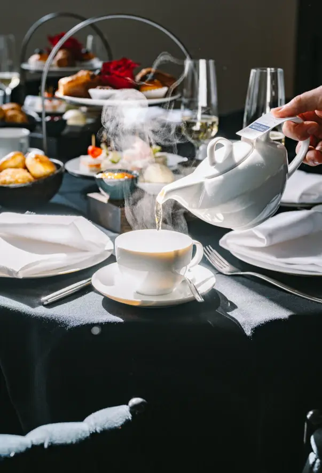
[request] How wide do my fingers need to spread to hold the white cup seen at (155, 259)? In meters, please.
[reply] ~0.083 m
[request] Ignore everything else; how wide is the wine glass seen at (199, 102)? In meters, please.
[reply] ~0.069 m
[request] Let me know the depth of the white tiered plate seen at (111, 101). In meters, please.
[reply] ~1.506 m
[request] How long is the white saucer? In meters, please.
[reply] ~0.156 m
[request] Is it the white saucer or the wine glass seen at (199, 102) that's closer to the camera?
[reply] the white saucer
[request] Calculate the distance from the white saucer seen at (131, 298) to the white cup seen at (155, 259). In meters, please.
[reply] ~0.060 m
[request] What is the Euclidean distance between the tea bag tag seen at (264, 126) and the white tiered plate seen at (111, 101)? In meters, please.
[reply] ~0.514 m
